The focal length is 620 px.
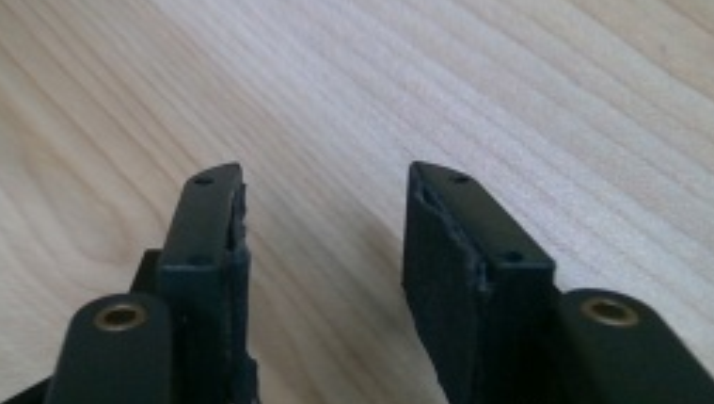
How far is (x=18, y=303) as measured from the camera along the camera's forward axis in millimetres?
106

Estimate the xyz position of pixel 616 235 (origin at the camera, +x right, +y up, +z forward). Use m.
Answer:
(0.048, -0.006, 0.123)

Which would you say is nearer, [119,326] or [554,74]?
[119,326]

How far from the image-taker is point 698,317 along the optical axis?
12.1 centimetres

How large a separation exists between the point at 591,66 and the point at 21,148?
4.58 inches

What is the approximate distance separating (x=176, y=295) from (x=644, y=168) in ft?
0.320

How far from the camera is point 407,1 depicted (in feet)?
0.429

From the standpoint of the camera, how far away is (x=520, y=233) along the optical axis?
79mm

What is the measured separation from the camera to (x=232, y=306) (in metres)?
0.076

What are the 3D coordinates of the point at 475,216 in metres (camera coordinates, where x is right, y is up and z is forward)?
(0.015, -0.002, 0.082)

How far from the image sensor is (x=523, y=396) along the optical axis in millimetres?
78

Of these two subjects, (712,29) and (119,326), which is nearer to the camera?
(119,326)

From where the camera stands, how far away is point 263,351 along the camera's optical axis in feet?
0.359

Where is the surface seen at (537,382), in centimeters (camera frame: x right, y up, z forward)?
(2.1, -2.1, 7.7)

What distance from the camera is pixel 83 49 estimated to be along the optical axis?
4.70 inches

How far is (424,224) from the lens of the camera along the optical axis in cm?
8.9

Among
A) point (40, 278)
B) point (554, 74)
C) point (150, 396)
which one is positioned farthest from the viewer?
point (554, 74)

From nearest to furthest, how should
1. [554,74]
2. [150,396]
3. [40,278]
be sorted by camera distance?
1. [150,396]
2. [40,278]
3. [554,74]

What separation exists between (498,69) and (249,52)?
2.01 inches

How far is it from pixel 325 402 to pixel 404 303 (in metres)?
0.022

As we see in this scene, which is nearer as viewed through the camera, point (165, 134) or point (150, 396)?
point (150, 396)
